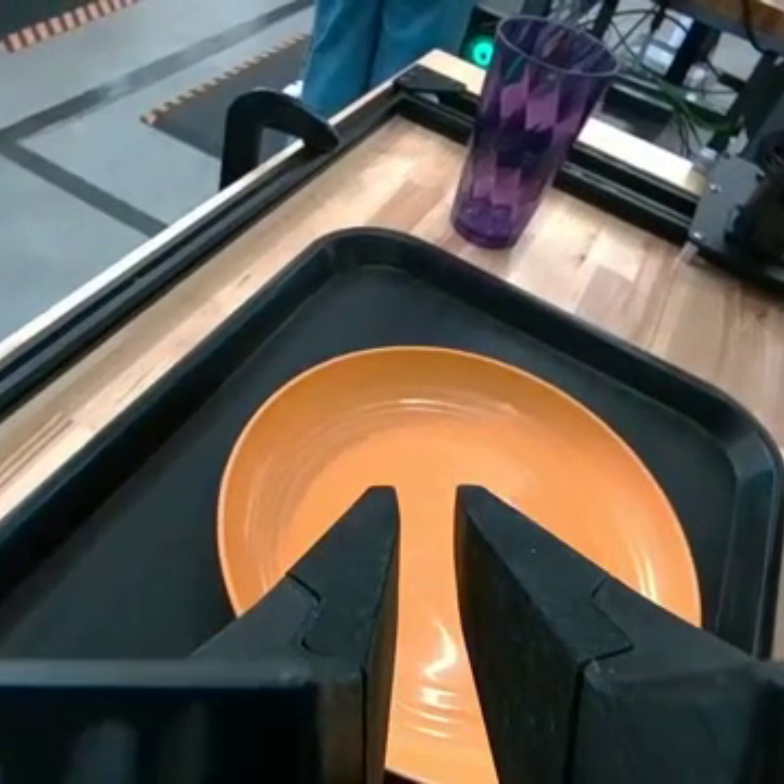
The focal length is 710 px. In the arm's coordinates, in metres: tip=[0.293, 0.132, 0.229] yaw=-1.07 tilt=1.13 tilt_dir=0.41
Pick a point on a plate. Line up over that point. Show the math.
Plate: at (319, 471)
Where the gripper would land: below the picture
Gap right in the picture ≈ 0.003 m
Gap up in the picture ≈ 0.182 m
Picture right, in the arm's axes = (cos(yaw), sin(yaw)) = (cos(-1.07), sin(-1.07)) = (0.480, -0.877)
Picture up, in the arm's axes = (-sin(yaw), cos(yaw)) = (0.877, 0.480)
Move = gap right × picture right + gap up × picture up = 0.003 × (0.480, -0.877) + 0.182 × (0.877, 0.480) = (0.161, 0.085) m
New position = tip + move = (0.293, 0.132) + (0.161, 0.085) = (0.454, 0.217) m
Distance to move = √(0.161² + 0.085²) = 0.182 m
Lined up already (within 0.02 m)? 0.182 ≥ 0.02, so no
